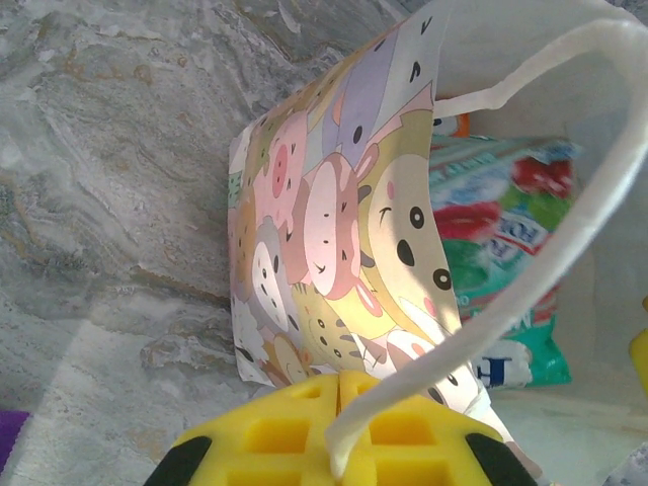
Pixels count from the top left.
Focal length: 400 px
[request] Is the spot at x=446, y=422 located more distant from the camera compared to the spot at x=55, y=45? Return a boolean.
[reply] false
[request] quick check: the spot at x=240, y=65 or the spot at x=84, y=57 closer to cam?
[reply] the spot at x=84, y=57
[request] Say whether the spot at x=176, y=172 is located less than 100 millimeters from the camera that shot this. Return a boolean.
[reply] false
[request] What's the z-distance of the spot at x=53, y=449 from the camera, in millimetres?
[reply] about 261 millimeters
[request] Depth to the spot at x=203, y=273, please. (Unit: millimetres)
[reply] about 323 millimeters
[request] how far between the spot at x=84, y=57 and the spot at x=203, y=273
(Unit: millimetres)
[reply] about 179 millimeters
